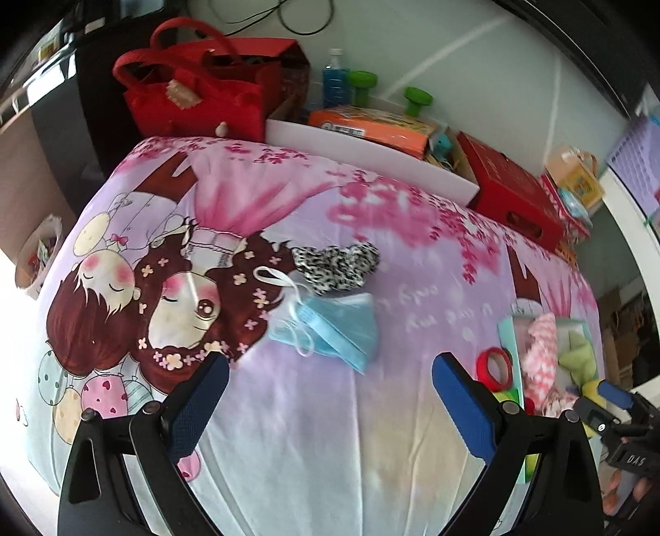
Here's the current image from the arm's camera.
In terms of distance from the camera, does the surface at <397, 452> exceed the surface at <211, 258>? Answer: no
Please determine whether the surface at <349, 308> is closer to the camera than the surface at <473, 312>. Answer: yes
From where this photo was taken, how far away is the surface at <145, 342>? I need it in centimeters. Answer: 19.5 cm
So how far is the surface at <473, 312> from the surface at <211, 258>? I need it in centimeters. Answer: 32.4 cm
